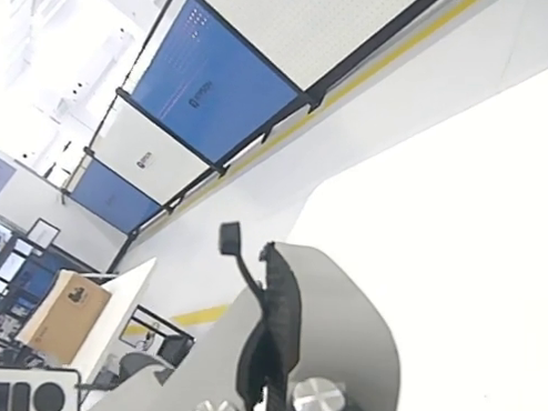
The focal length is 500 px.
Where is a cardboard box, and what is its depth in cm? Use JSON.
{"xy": [64, 317], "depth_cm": 174.0}
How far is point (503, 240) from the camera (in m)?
0.362
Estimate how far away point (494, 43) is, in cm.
192.6
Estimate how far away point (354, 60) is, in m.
2.772
